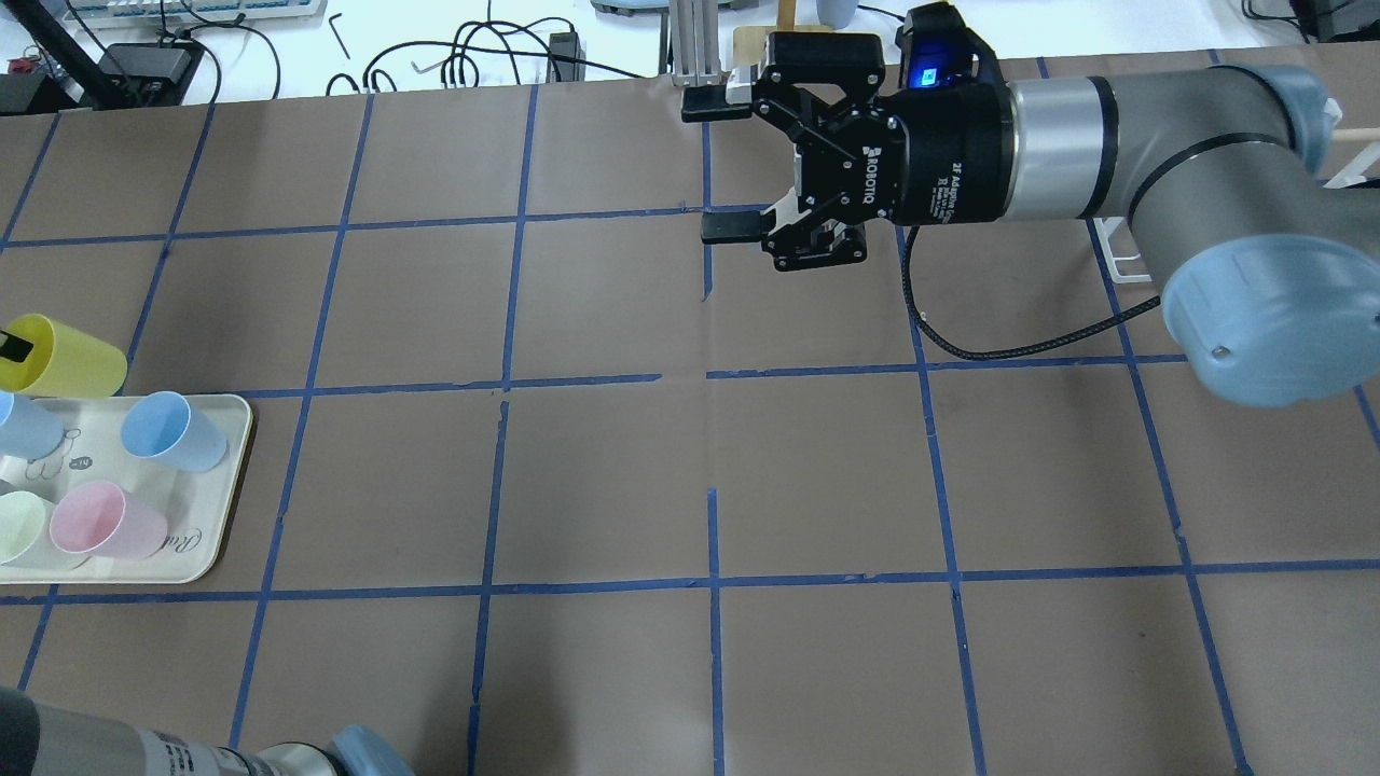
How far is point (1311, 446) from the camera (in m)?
0.81
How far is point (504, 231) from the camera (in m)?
0.99
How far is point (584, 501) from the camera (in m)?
0.83
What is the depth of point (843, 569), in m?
0.79
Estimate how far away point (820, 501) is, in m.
0.82
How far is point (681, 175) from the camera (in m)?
1.00
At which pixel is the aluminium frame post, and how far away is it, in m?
(694, 24), 0.973 m
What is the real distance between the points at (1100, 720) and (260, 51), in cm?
153.1
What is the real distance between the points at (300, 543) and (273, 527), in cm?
4.0
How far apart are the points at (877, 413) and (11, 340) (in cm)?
86.7
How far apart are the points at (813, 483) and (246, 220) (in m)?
0.83
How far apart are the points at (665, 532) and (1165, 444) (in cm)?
55.5
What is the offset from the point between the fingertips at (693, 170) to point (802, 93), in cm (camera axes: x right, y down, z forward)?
5.8, -3.1, -3.8
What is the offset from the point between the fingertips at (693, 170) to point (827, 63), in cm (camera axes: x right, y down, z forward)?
6.5, -3.1, -7.4
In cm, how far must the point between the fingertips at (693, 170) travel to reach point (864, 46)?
11.5
